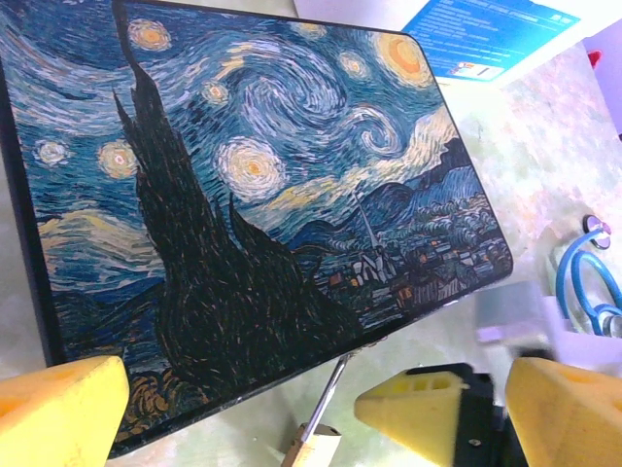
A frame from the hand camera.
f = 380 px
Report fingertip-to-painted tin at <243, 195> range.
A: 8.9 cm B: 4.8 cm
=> A
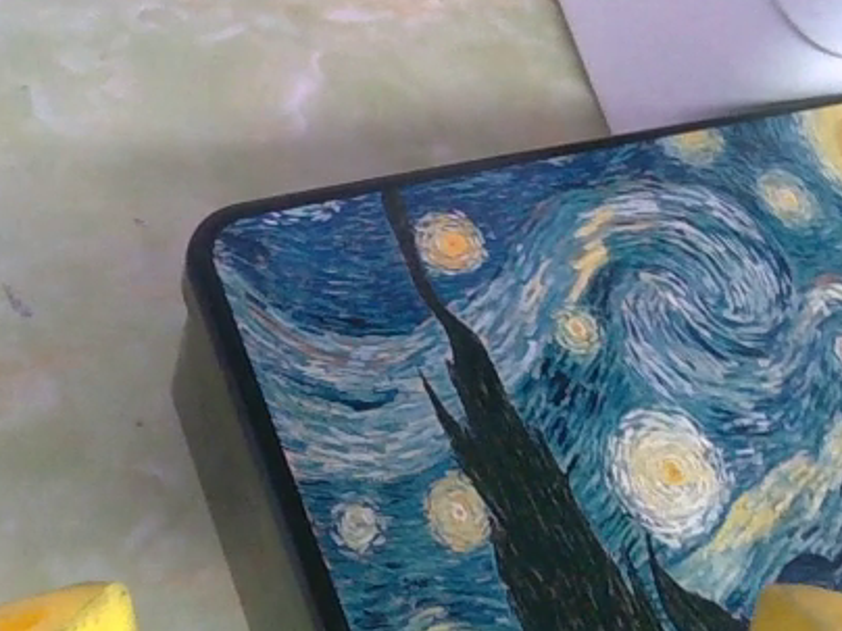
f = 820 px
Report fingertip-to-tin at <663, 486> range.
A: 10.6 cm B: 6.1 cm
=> A
